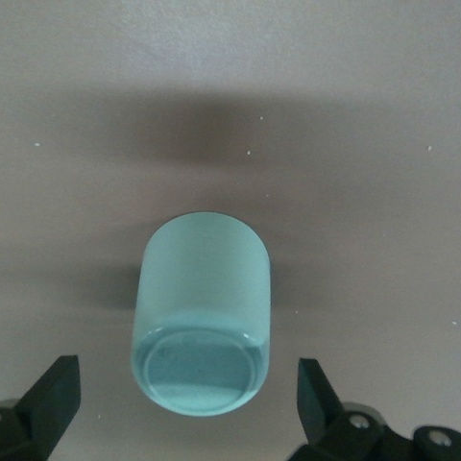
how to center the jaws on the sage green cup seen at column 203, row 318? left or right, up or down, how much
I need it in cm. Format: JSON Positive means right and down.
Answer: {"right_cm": 0.6, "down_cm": -2.9}
